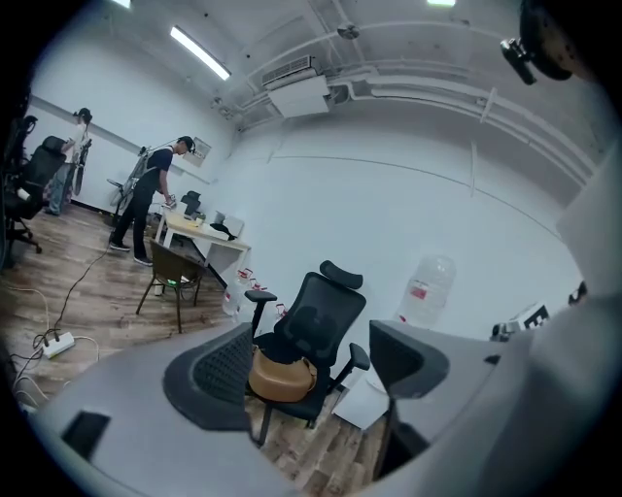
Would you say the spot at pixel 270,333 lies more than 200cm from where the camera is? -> no
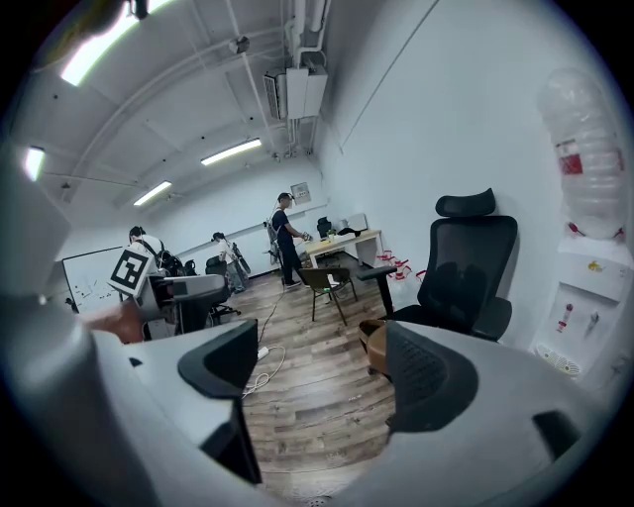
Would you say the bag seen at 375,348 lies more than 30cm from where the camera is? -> yes
